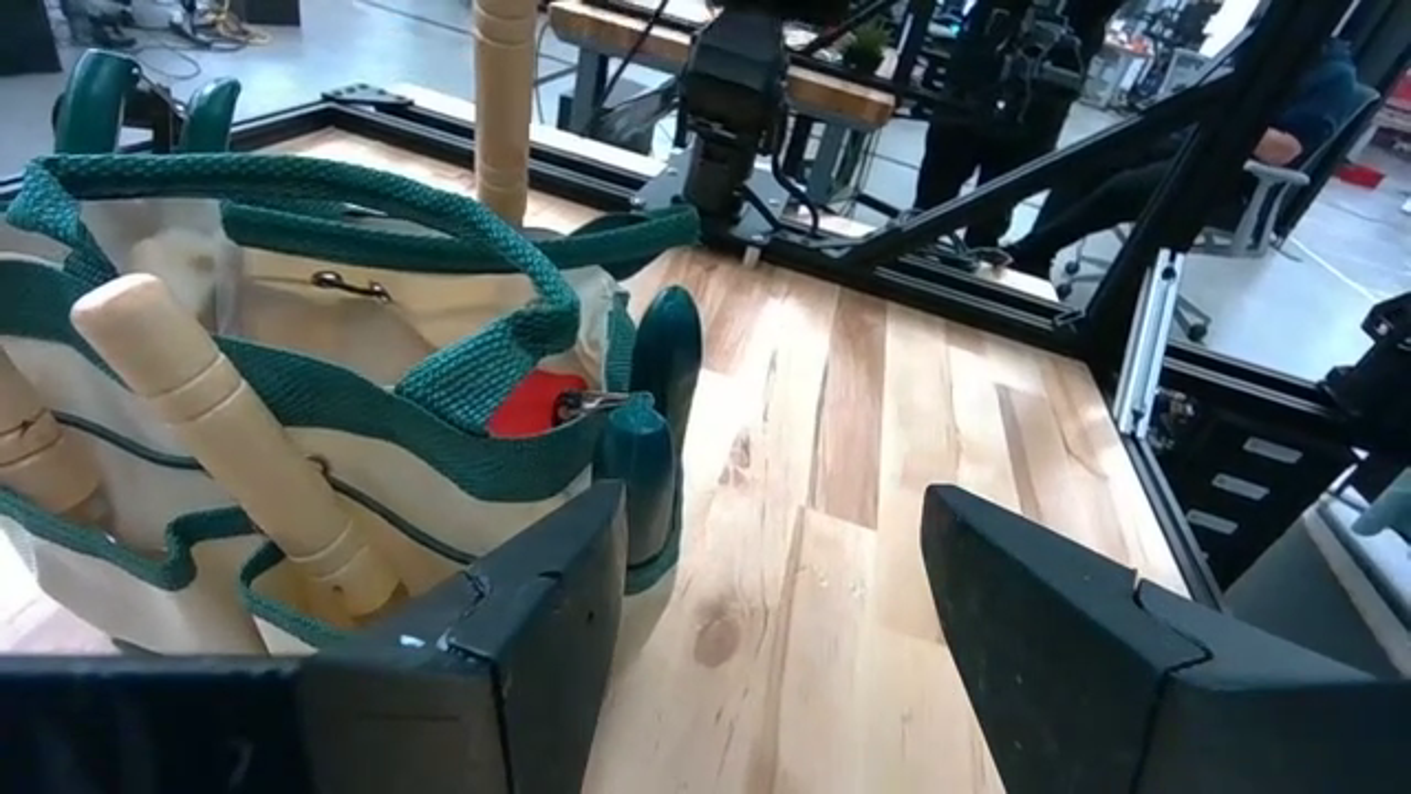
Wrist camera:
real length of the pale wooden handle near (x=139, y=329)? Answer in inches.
3.2 inches

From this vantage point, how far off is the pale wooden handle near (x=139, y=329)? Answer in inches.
4.7 inches

